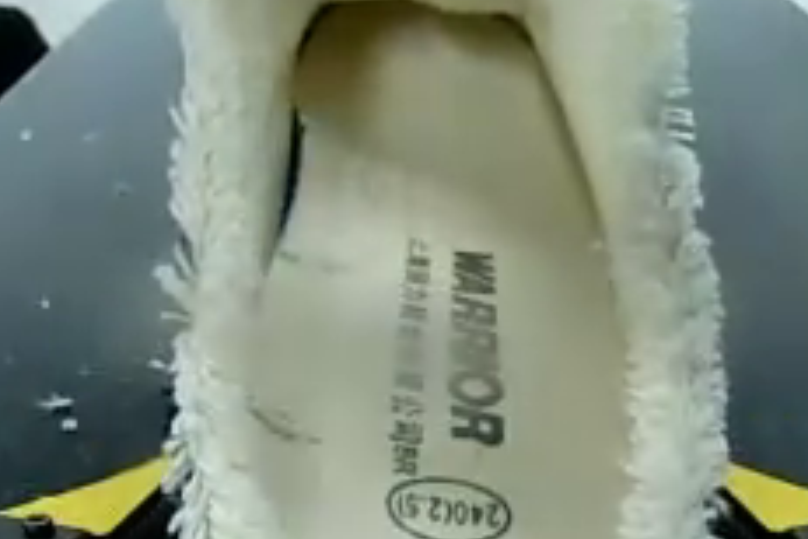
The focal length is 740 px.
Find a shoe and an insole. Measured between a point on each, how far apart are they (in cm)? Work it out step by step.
Shoe: at (452, 435), depth ≈ 10.7 cm
Insole: at (445, 362), depth ≈ 11.9 cm
Difference in the image plane ≈ 0.9 cm
Depth difference = 11.9 - 10.7 = 1.2 cm
Straight-line distance = √(difference in the image plane² + depth difference²) = √(0.9² + 1.2²) = 1.5 cm
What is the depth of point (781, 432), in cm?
13.7
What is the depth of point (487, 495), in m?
0.099
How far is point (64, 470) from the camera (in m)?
0.124
